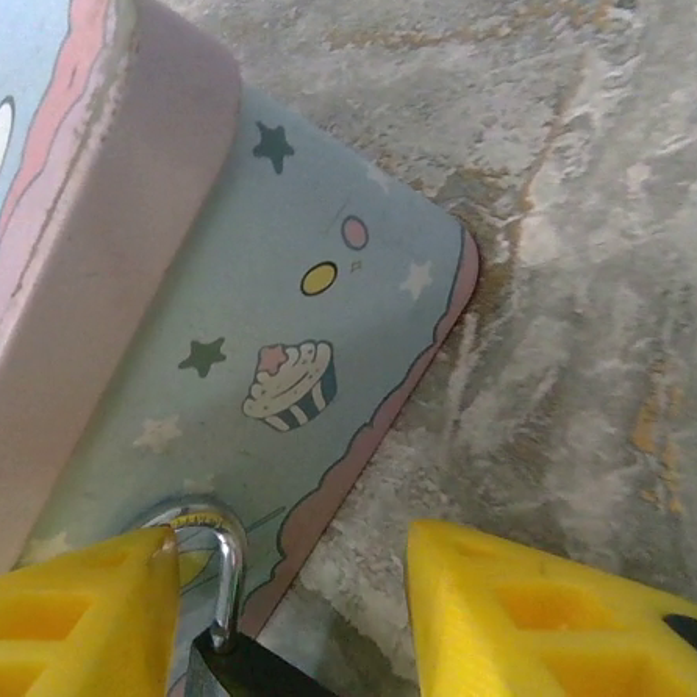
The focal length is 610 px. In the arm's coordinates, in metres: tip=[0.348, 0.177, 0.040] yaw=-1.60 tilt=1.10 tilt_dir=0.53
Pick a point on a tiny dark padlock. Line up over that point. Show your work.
Tiny dark padlock: at (253, 674)
Going straight down, the gripper lands at: (392, 557)
Error right in the picture ~ -0.012 m
Error up in the picture ~ -0.016 m
Picture right, in the arm's axes = (cos(yaw), sin(yaw)) = (cos(-1.60), sin(-1.60)) = (-0.029, -1.000)
Picture up, in the arm's axes = (-sin(yaw), cos(yaw)) = (1.000, -0.029)
Move = error right * picture right + error up * picture up = -0.012 * (-0.029, -1.000) + (-0.016) * (1.000, -0.029) = (-0.016, 0.012) m
New position = tip + move = (0.348, 0.177) + (-0.016, 0.012) = (0.332, 0.189) m
Distance to move = sqrt((-0.016)**2 + 0.012**2) = 0.02000 m
Lined up already (within 0.02 m)? 0.02000 >= 0.02, so no
